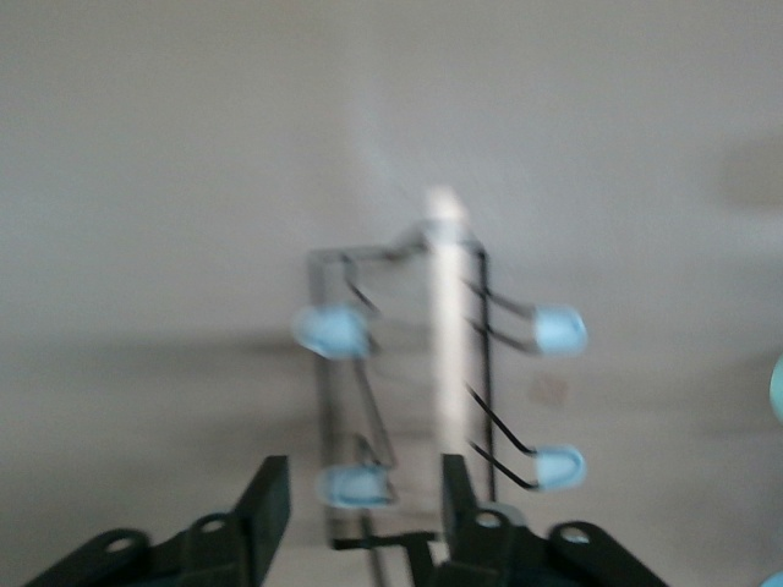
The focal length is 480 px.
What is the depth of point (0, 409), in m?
0.344
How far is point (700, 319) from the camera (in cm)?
38.9
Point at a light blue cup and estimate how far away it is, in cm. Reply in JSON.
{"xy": [333, 330], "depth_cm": 34.5}
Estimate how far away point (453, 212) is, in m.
0.364
